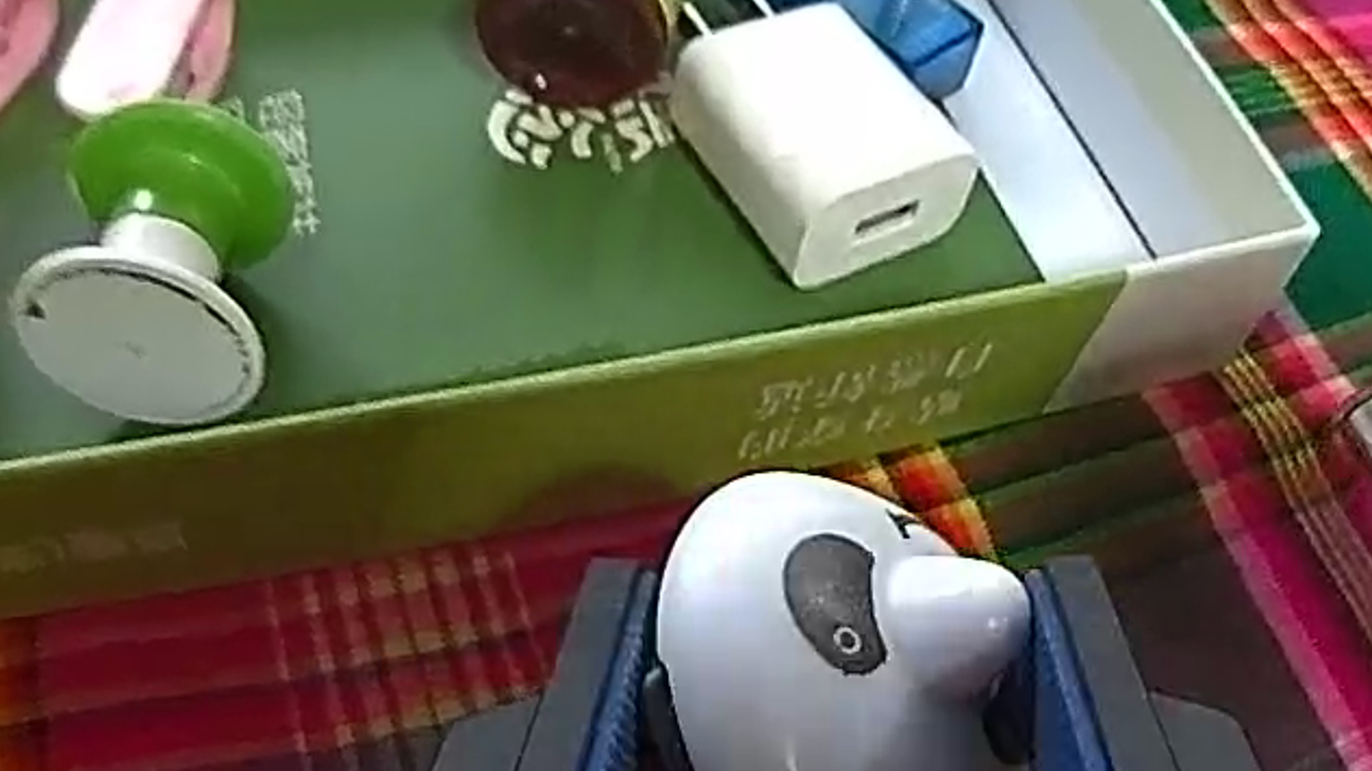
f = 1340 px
Suppose the white charger were placed in the grey-white round toy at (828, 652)'s spot. Would it appear smaller in the camera image than it does now? -> no
If the photo is trimmed a little at a time from the bottom, which of the grey-white round toy or the white charger gets cut off first? -> the grey-white round toy
